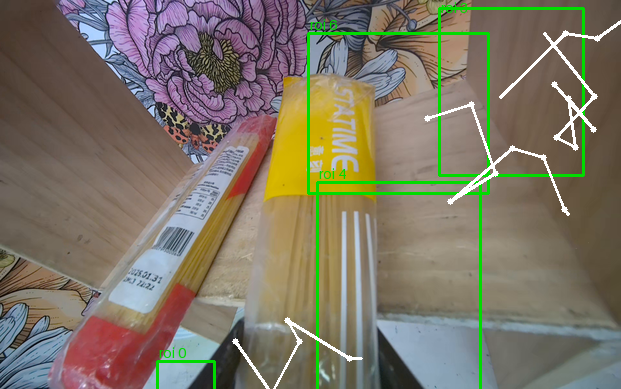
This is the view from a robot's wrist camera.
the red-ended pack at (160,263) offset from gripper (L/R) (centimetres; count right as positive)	-10
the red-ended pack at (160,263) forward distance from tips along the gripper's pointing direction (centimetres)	6
